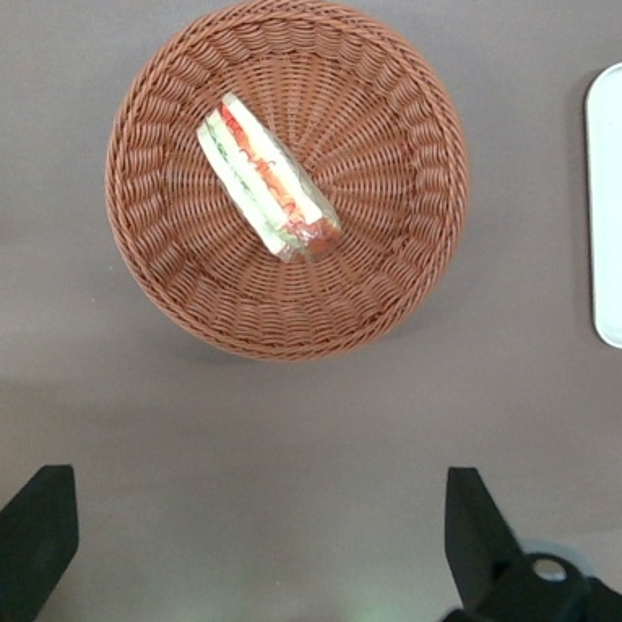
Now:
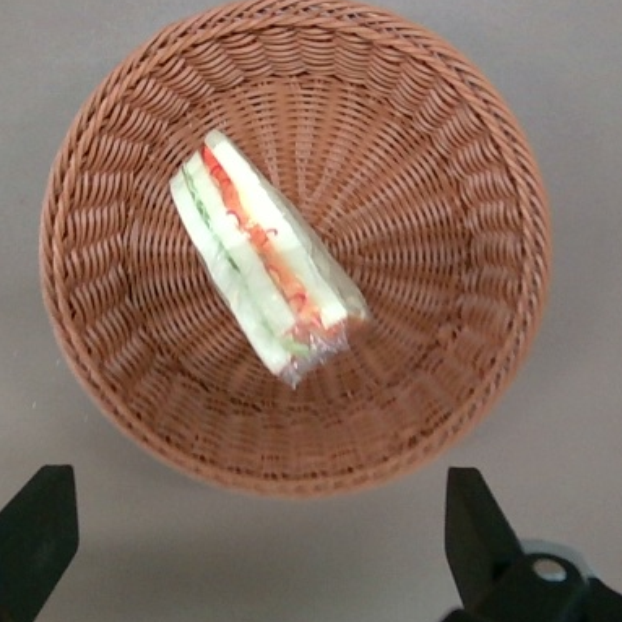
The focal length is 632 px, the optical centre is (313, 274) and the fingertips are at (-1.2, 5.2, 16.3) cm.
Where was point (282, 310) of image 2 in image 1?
[279, 213]
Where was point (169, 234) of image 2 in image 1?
[195, 170]
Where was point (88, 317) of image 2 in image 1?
[138, 229]
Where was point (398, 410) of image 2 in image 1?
[363, 299]
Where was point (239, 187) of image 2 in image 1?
[248, 133]
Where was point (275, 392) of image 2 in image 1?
[273, 288]
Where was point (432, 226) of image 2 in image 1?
[387, 164]
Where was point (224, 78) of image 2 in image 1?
[236, 55]
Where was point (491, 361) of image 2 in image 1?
[427, 260]
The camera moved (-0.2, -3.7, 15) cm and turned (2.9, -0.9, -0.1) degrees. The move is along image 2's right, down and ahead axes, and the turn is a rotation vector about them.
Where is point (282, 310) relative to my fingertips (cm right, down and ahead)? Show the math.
In image 1: (279, 213)
Lens distortion: small
With the camera's turn undone = (279, 213) rotated by (-2.9, 0.9, 0.1) degrees = (289, 245)
Disparity in y = 245 - 310 = -65 px
Pixels from centre = 245 - 274 = -29 px
Depth = (focal length · move down - pixels from centre · move ahead) / disparity = (632 · (-3.7) - (-29) · 15) / (-65) = (-2338.4 - (-435)) / (-65) = -1903.4 / (-65) = 29.3 cm
Right of the camera = (x - centre x) · depth / focal length = (282 - 313) · 29.3 / 632 = -1.4 cm
Down from the camera = (y - centre y) · depth / focal length = (310 - 274) · 29.3 / 632 = 1.7 cm
Offset = (right, down, depth) - fingertips = (-1.4, 1.7, 29.3) - (-1.2, 5.2, 16.3) = (-0.2, -3.5, 13.0) cm
Between the fingers? no
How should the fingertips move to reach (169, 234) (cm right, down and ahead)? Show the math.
In image 1: (195, 170)
Lens distortion: small
With the camera's turn undone = (195, 170) rotated by (-2.9, 0.9, 0.1) degrees = (206, 203)
Disparity in x = 206 - 169 = 37 px
Pixels from centre = 206 - 313 = -107 px
Depth = (focal length · move right - pixels from centre · move ahead) / disparity = (632 · (-0.2) - (-107) · 15) / 37 = (-126.4 - (-1605)) / 37 = 1478.6 / 37 = 40.0 cm
Right of the camera = (x - centre x) · depth / focal length = (169 - 313) · 40.0 / 632 = -9.1 cm
Down from the camera = (y - centre y) · depth / focal length = (234 - 274) · 40.0 / 632 = -2.5 cm
Offset = (right, down, depth) - fingertips = (-9.1, -2.5, 40.0) - (-1.2, 5.2, 16.3) = (-7.9, -7.7, 23.7) cm
Between the fingers? no
